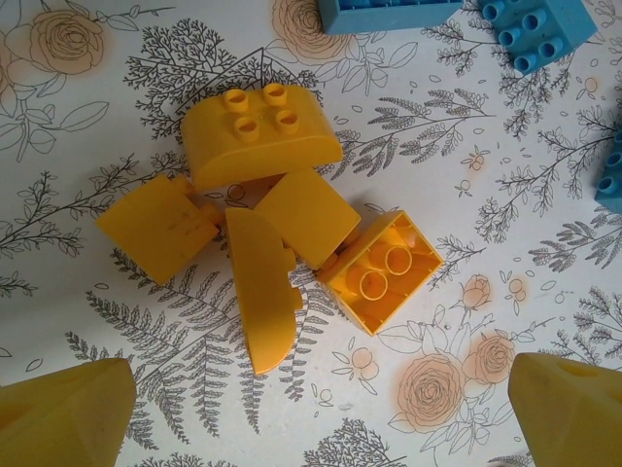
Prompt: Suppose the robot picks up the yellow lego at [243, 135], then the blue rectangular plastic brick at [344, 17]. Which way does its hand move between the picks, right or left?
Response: right

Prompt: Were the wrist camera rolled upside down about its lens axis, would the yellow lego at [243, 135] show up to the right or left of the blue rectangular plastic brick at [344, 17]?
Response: right

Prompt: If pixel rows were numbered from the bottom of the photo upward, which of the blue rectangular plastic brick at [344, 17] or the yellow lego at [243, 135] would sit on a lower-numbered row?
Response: the yellow lego

